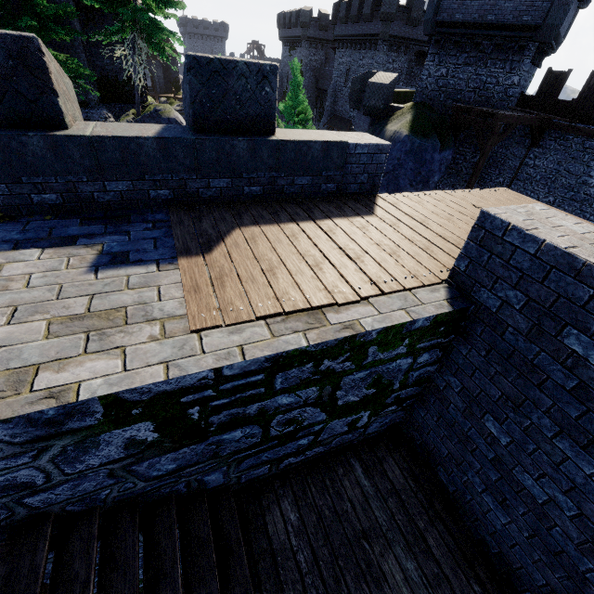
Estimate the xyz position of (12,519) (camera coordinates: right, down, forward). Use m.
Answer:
(-2.61, 2.04, 2.73)

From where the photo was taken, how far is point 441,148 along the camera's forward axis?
15.6m

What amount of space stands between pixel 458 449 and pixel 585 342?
7.76ft

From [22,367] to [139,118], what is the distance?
853 inches

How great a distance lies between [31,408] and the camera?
2.12m

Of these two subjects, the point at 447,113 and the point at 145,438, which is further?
the point at 447,113

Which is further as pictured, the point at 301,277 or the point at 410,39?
the point at 410,39

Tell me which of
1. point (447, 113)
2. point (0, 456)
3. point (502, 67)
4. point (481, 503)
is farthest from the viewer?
point (447, 113)

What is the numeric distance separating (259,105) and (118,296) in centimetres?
371

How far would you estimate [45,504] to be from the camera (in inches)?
109

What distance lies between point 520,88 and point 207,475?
21844 mm

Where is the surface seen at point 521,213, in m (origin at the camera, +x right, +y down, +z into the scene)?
(2.49, -0.93, 3.30)

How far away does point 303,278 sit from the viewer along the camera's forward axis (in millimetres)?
3617

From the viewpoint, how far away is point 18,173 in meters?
3.94

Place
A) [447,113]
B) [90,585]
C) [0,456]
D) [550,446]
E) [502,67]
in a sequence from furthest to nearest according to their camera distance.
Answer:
[447,113] > [502,67] > [550,446] > [90,585] > [0,456]

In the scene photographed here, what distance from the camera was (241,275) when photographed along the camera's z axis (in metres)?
3.55

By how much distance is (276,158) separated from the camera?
5086mm

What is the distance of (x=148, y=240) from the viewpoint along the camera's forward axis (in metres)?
4.03

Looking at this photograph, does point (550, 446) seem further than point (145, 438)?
Yes

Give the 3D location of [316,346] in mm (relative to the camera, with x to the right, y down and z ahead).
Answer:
(193, 480, 2869)

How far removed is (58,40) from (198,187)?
66.3ft

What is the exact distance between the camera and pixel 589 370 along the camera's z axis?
104 inches

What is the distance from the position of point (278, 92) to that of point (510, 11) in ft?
159
